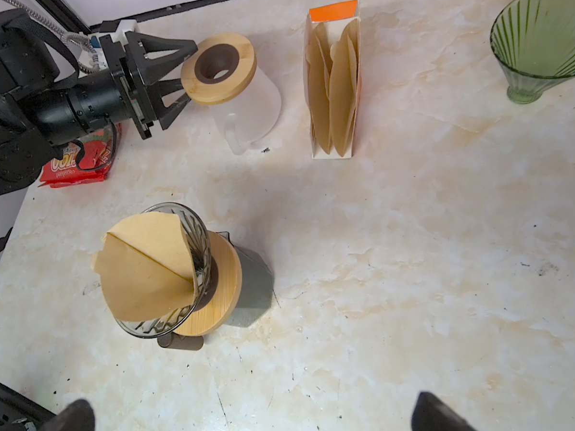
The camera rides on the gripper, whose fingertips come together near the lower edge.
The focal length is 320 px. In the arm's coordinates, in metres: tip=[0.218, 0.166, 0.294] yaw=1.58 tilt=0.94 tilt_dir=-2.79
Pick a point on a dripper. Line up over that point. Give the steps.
Dripper: at (196, 227)
Where the gripper would land: (362, 384)
Gap right in the picture: about -0.099 m
Gap up in the picture: about 0.117 m
Picture right, in the arm's axes = (cos(yaw), sin(yaw)) = (cos(1.58), sin(1.58)) = (-0.009, 1.000)
Picture up, in the arm's axes = (-sin(yaw), cos(yaw)) = (-1.000, -0.009)
Move = gap right * picture right + gap up * picture up = -0.099 * (-0.009, 1.000) + 0.117 * (-1.000, -0.009) = (-0.116, -0.100) m
Goal = tip + move = (0.218, 0.166) + (-0.116, -0.100) = (0.102, 0.066) m
Length of the move = sqrt((-0.116)^2 + (-0.100)^2) = 0.153 m
Already lined up (within 0.02 m)? 0.153 >= 0.02, so no
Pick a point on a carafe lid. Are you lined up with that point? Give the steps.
Carafe lid: at (235, 85)
Where the gripper would land: (362, 384)
Gap right in the picture: about -0.095 m
Gap up in the picture: about 0.315 m
Picture right, in the arm's axes = (cos(yaw), sin(yaw)) = (cos(1.58), sin(1.58)) = (-0.009, 1.000)
Picture up, in the arm's axes = (-sin(yaw), cos(yaw)) = (-1.000, -0.009)
Move = gap right * picture right + gap up * picture up = -0.095 * (-0.009, 1.000) + 0.315 * (-1.000, -0.009) = (-0.314, -0.098) m
Goal = tip + move = (0.218, 0.166) + (-0.314, -0.098) = (-0.096, 0.068) m
Length of the move = sqrt((-0.314)^2 + (-0.098)^2) = 0.329 m
Lined up (within 0.02 m)? 0.329 >= 0.02, so no
